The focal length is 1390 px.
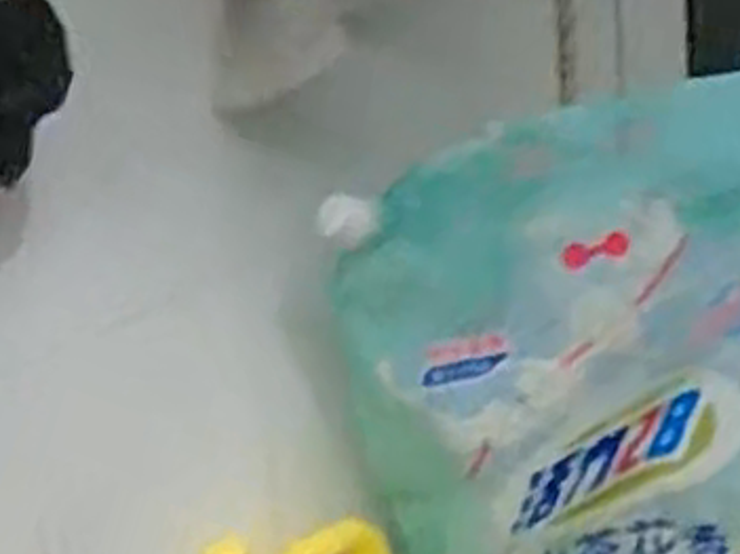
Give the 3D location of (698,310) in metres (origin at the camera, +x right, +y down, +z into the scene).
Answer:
(0.223, 0.023, 0.966)

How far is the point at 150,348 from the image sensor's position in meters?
0.864

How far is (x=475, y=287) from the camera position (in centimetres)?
92.6

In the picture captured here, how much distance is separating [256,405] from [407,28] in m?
0.281

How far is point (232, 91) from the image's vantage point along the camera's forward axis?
0.867 m

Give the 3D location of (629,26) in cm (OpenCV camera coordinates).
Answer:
(20.9, -20.3, 114.3)

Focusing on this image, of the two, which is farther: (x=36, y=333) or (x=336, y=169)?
(x=336, y=169)

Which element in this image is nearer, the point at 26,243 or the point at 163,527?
the point at 26,243

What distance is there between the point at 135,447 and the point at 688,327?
1.261 ft

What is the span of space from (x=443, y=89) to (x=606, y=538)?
35.1 centimetres

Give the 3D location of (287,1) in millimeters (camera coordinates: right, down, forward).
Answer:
(-50, -166, 832)

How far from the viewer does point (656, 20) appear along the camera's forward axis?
113.6 centimetres

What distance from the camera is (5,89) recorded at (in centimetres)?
68.3

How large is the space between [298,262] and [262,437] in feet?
0.404

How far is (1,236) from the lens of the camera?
2.503 feet

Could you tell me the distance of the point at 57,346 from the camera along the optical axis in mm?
811

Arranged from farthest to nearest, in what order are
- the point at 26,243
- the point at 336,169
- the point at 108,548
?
the point at 336,169 → the point at 108,548 → the point at 26,243

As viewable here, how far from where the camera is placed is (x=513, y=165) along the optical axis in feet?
2.967

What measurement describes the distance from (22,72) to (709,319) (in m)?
0.514

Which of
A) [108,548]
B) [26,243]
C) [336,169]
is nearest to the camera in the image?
[26,243]

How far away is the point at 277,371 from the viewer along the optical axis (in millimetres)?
953

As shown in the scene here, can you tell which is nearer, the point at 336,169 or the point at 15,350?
the point at 15,350

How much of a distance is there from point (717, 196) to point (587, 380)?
0.149m
